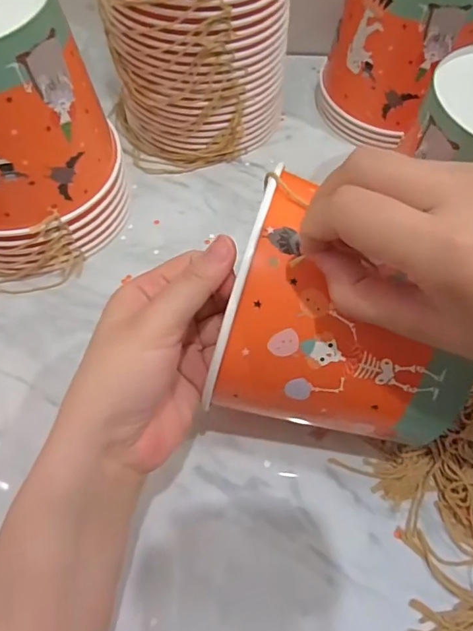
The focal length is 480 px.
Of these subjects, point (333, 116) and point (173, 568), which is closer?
point (173, 568)

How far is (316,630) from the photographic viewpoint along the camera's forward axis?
11.82 inches

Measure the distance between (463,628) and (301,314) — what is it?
0.729ft

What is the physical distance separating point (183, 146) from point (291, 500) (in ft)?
1.091

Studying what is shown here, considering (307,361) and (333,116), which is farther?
(333,116)

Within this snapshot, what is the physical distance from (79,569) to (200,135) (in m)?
0.365

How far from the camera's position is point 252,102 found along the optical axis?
44.4 centimetres

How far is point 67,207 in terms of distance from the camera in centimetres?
37.7

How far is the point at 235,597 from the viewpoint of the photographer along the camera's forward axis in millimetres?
309

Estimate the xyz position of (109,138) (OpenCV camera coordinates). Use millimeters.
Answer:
(-105, -148, 404)

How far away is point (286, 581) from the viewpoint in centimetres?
31.2

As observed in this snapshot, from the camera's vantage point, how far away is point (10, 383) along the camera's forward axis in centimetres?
37.6

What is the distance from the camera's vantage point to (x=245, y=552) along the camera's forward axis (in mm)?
319

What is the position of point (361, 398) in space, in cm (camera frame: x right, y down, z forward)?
(6.9, 4.5, 26.2)

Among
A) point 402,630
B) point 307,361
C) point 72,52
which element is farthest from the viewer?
point 72,52

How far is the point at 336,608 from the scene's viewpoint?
304 millimetres

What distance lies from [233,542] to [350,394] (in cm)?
13.7

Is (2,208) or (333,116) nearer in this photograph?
(2,208)

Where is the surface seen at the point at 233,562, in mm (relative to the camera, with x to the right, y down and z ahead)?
(-1, 158, 317)

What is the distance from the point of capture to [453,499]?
32.5cm

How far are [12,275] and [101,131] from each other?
143 millimetres

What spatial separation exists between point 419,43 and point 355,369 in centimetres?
32.1

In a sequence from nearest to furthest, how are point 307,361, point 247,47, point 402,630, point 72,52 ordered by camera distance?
point 307,361 → point 402,630 → point 72,52 → point 247,47
